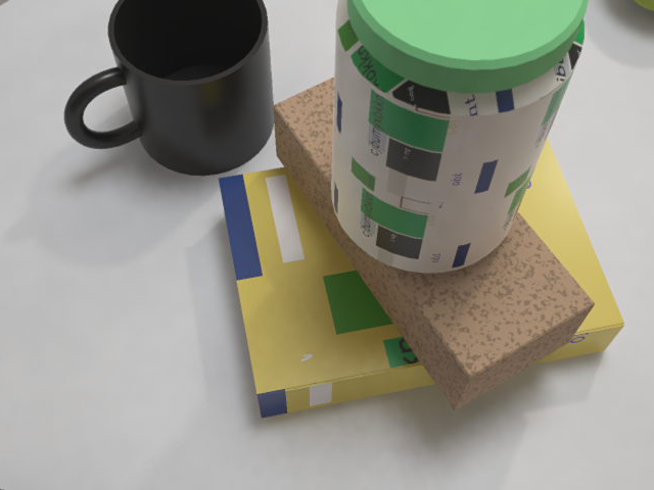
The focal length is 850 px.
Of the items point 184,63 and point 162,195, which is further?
point 184,63

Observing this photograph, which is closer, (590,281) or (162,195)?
(590,281)

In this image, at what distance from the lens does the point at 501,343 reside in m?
0.36

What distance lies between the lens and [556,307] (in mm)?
364

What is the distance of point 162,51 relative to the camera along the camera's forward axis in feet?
1.64

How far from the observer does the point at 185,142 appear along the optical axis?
459 millimetres

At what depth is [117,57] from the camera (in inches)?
16.76

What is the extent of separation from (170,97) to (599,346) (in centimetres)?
24.9

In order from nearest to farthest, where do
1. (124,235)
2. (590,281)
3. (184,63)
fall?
(590,281) < (124,235) < (184,63)

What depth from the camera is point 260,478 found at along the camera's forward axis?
404 millimetres

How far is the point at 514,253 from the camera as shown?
376 mm

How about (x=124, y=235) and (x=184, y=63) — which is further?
(x=184, y=63)

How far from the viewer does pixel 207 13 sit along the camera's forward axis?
48.4 cm

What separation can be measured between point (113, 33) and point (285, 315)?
0.558 feet

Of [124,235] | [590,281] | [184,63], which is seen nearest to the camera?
[590,281]

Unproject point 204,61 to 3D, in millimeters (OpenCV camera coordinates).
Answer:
(-75, -112, 519)

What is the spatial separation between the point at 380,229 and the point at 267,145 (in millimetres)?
172

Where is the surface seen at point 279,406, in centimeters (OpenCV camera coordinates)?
(-2.3, 7.8, 40.9)

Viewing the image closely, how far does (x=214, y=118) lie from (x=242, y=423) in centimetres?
15.7

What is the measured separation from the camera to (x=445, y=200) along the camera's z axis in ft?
1.03

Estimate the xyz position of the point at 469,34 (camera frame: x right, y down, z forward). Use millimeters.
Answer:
(43, -64, 259)

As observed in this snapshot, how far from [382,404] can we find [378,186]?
144 mm

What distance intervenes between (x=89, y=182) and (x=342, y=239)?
0.533ft
